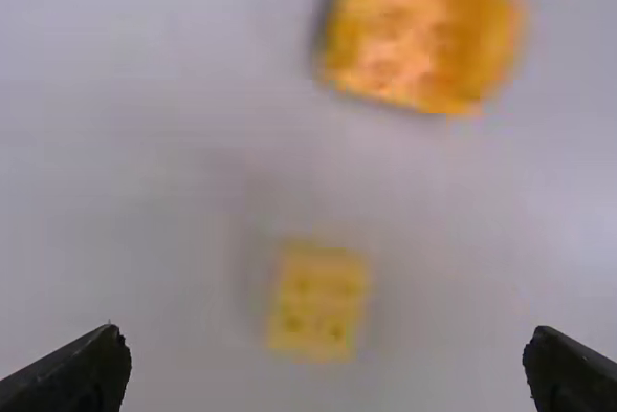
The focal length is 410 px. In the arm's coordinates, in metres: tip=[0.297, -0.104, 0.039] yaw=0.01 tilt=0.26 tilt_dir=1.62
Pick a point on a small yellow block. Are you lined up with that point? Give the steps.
Small yellow block: at (320, 303)
Where the gripper would land: (324, 264)
Gap right in the image: about -0.002 m
Gap up in the image: about -0.015 m
Image right, in the arm's axes = (cos(yaw), sin(yaw)) = (cos(0.01), sin(0.01)) = (1.000, 0.010)
Image up, in the arm's axes = (-sin(yaw), cos(yaw)) = (-0.010, 1.000)
Move = gap right * image right + gap up * image up = -0.002 * (1.000, 0.010) + (-0.015) * (-0.010, 1.000) = (-0.002, -0.015) m
Target = tip + move = (0.297, -0.104) + (-0.002, -0.015) = (0.295, -0.119) m
Length of the move = sqrt((-0.002)^2 + (-0.015)^2) = 0.015 m
Lined up (within 0.02 m)? 0.015 < 0.02, so yes
